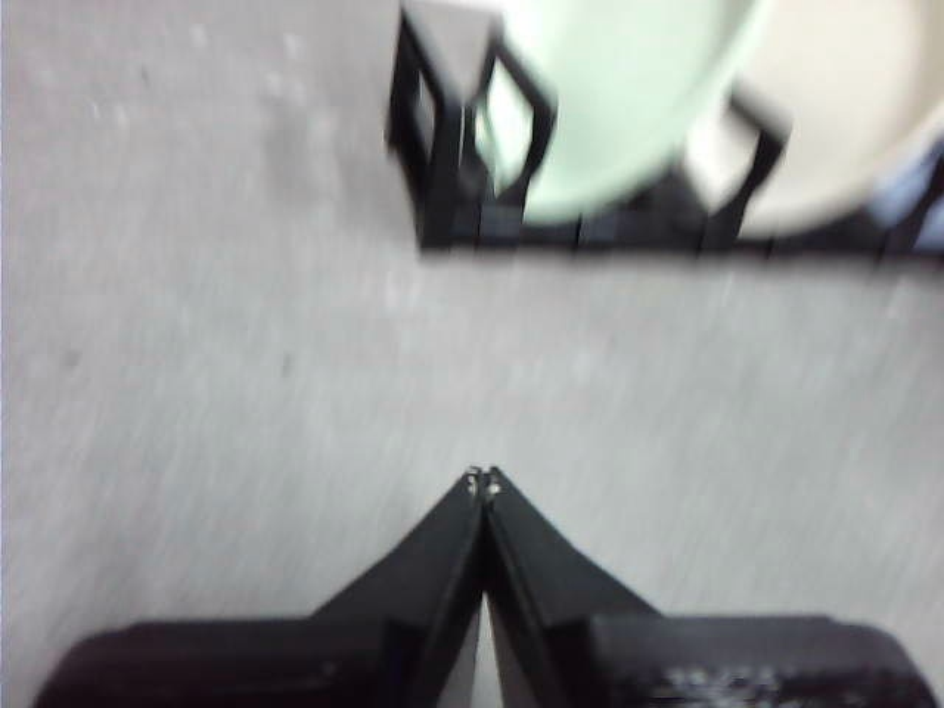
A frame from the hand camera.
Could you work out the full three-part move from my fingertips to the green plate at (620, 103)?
right 7 centimeters, up 7 centimeters and forward 26 centimeters
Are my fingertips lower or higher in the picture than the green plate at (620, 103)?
lower
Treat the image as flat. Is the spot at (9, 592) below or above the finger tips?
below
